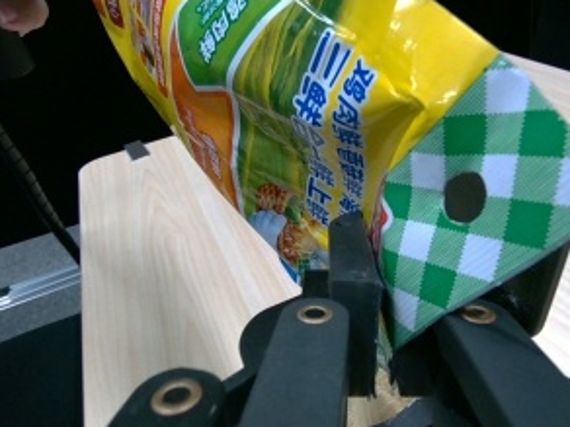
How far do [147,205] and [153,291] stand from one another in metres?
0.123

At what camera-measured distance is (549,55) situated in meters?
1.315

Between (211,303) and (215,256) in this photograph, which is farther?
(215,256)

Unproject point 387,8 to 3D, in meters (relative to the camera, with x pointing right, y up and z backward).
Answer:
(0.021, 0.042, -0.084)

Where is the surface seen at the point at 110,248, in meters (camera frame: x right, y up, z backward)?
(-0.146, -0.030, -0.376)

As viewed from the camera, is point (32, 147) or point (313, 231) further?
point (32, 147)

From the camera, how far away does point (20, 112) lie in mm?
1114

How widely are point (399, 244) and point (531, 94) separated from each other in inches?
1.39

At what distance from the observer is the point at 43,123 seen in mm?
1145

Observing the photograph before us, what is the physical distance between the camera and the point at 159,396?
0.191 feet

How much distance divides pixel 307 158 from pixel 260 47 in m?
0.033

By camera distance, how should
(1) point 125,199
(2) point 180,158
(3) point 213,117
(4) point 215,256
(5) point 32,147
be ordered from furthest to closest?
(5) point 32,147, (2) point 180,158, (1) point 125,199, (4) point 215,256, (3) point 213,117

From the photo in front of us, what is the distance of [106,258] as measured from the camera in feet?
1.199

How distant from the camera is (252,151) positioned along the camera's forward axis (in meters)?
0.160

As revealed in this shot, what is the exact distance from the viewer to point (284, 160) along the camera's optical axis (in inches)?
5.68

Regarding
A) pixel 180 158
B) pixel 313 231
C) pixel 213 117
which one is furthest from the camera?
pixel 180 158

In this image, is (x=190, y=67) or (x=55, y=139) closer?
(x=190, y=67)

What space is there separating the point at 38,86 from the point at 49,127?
0.106m

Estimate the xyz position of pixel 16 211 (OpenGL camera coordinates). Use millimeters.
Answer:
(-726, 5, -1243)

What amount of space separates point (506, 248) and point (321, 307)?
3.2 centimetres

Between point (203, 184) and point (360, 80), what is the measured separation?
359mm

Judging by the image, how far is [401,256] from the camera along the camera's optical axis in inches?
3.19

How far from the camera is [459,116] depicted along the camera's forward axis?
0.072m
